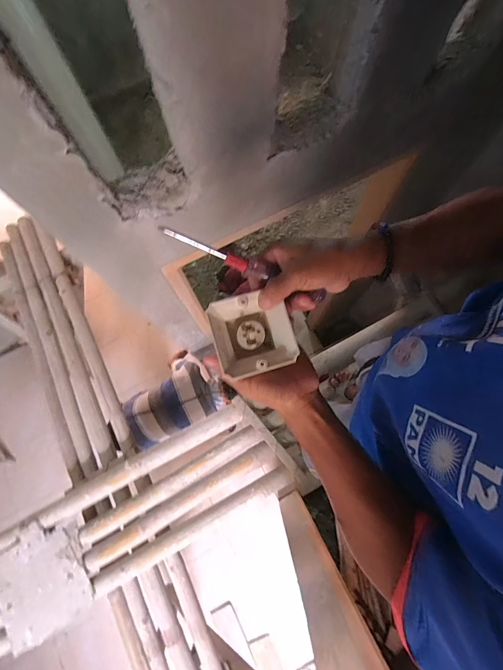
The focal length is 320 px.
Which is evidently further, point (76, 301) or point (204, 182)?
point (76, 301)

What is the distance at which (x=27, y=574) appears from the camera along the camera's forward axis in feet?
4.125

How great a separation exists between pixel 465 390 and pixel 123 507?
1490 millimetres

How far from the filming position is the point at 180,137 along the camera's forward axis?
21.39 inches

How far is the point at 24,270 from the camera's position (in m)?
1.689

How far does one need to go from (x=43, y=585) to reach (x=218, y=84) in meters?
1.754

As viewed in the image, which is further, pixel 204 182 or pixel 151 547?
pixel 151 547

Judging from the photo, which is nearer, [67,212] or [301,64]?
[67,212]

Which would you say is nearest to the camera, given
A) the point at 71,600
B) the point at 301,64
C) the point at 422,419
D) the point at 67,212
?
the point at 422,419

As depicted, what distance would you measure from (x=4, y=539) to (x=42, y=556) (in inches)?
7.49

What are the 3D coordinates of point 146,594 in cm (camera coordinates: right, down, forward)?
(-42.4, 105.3, 127.9)

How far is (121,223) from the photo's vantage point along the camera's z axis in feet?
2.124

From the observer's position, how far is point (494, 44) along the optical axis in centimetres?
82.0

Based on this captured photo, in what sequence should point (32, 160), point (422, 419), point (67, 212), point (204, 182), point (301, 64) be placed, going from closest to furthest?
point (422, 419) < point (32, 160) < point (67, 212) < point (204, 182) < point (301, 64)

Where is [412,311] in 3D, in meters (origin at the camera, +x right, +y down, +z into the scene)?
(0.727, -0.108, 1.421)

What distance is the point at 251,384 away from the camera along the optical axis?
0.341 metres

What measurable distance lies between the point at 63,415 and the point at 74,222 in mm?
1274

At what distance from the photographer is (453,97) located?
3.109 feet

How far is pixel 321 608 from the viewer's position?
110.3 cm

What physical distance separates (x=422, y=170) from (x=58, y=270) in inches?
74.19

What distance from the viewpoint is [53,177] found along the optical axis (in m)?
0.485

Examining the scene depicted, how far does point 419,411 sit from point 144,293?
2.712 feet

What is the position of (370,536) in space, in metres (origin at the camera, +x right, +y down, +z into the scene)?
(0.126, 0.213, 0.332)
